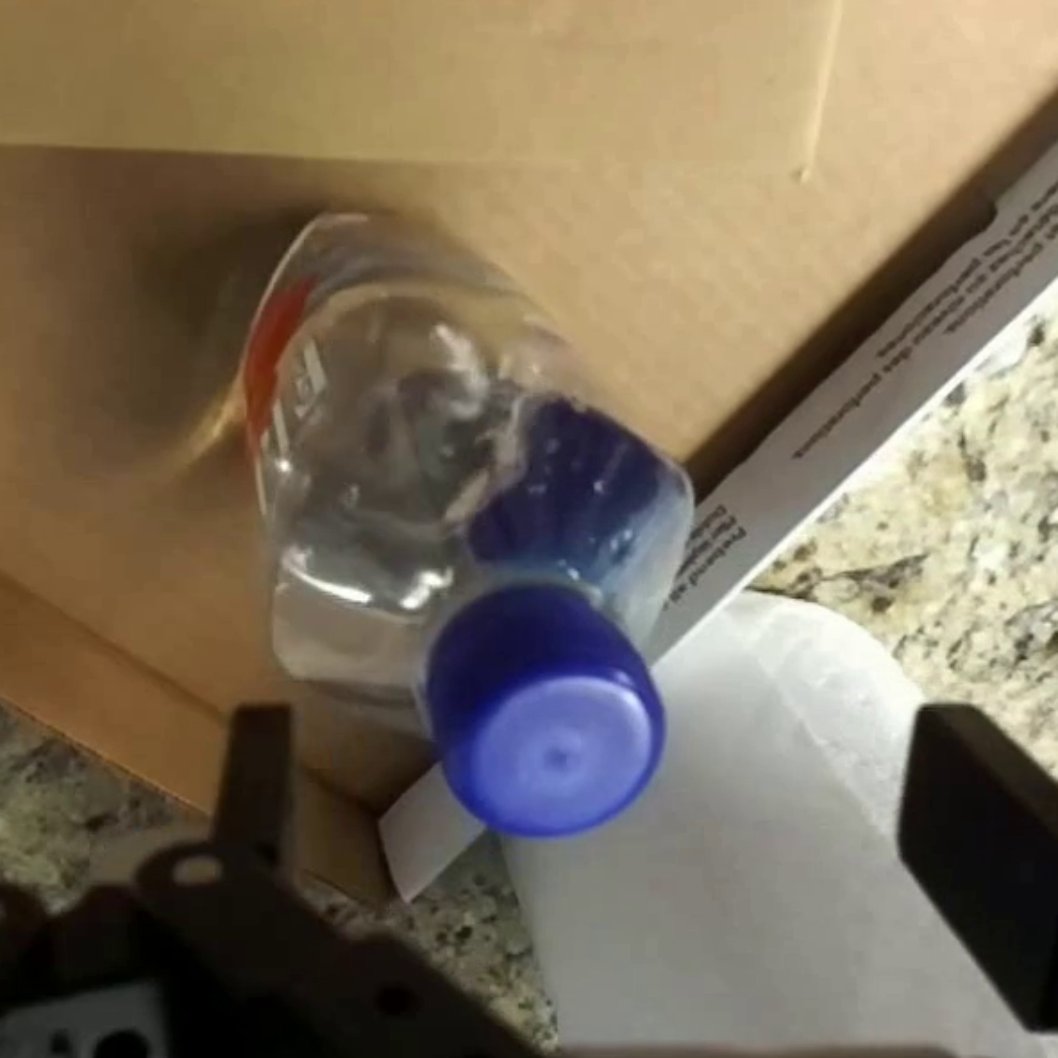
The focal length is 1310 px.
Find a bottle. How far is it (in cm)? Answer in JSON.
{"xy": [476, 512], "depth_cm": 19.3}
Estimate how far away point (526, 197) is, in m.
0.310
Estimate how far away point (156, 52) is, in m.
0.247
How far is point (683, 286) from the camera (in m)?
0.325
